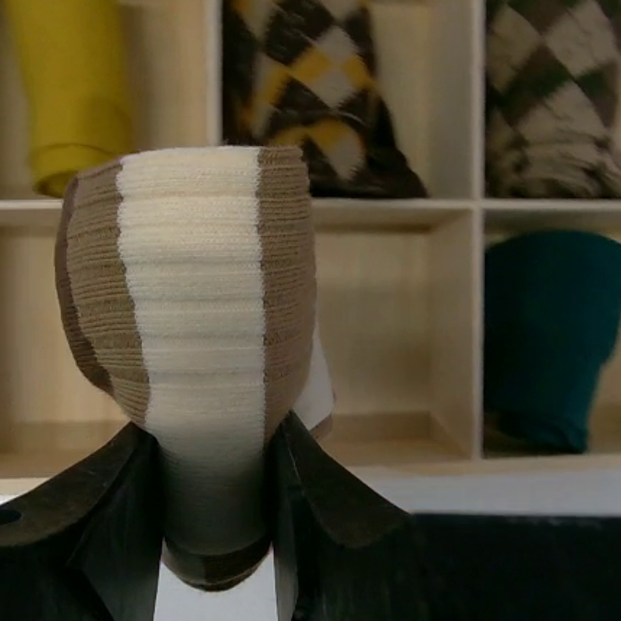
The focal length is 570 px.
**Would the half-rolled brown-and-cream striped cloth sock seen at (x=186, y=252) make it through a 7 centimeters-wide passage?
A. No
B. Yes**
B. Yes

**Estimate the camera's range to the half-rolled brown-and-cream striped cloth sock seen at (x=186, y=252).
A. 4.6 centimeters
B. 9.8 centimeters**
B. 9.8 centimeters

